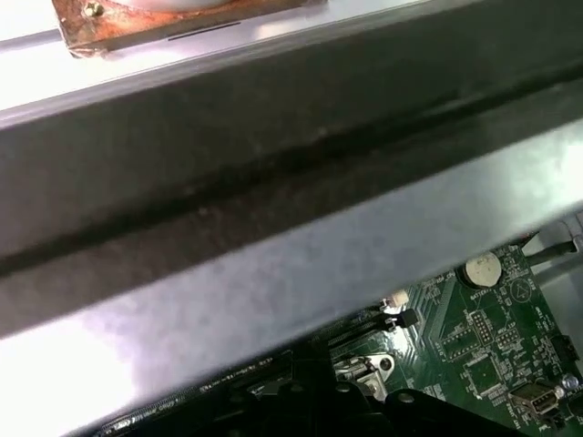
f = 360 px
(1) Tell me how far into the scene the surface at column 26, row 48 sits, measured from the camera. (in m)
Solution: Around 0.195 metres
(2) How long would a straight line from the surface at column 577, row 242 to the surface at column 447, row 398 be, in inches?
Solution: Around 4.9 inches
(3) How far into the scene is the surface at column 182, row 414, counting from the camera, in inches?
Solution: Around 3.7 inches
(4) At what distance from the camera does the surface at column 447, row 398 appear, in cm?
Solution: Around 17.3 centimetres
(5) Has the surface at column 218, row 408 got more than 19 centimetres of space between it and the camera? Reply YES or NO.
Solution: NO
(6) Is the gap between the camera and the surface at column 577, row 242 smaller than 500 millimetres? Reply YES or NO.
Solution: YES
